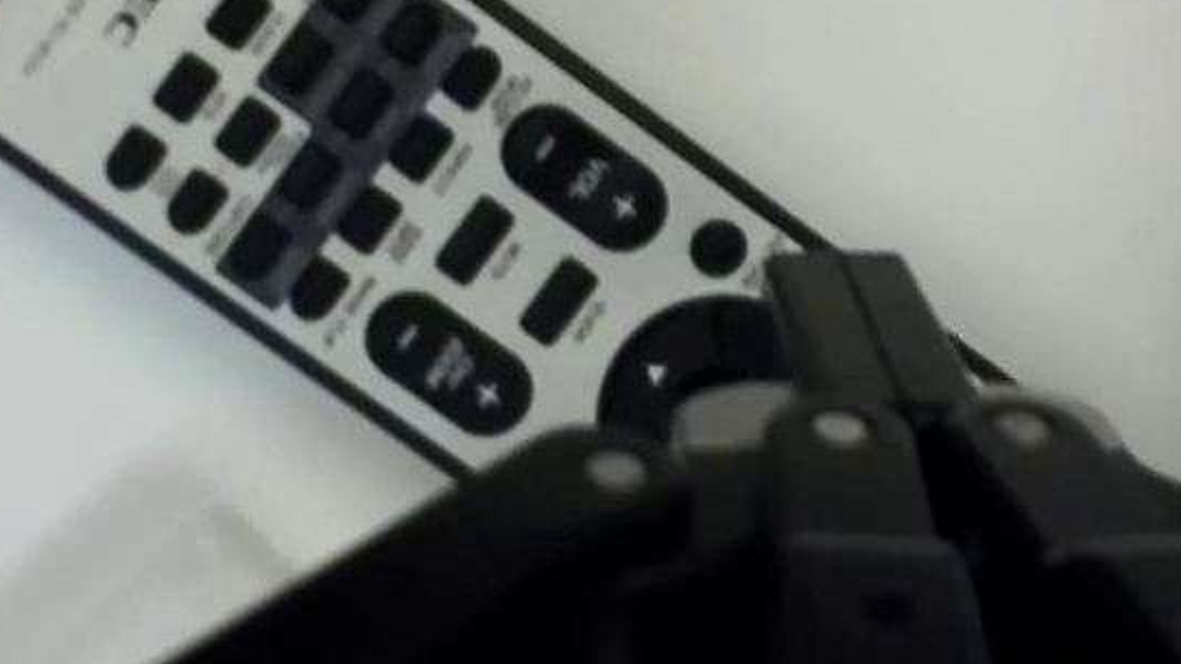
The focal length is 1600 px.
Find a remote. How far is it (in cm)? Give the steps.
Location: (241, 70)
Edges: (260, 340), (505, 7)
Size in pixels = √((505 - 260)² + (340 - 7)²) = 413 px
True size ≈ 4.9 cm
Depth = focal length × true size / size in pixels = 1600 × 4.9 / 413 = 19.0 cm
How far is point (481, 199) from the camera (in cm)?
19.0
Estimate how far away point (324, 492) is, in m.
0.21
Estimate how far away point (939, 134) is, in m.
0.22
